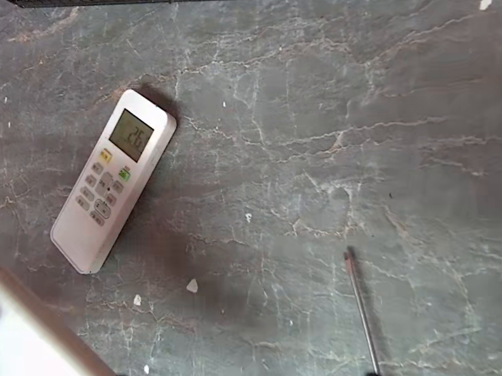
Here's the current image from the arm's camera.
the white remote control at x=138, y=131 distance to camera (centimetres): 32
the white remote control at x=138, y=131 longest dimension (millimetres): 129
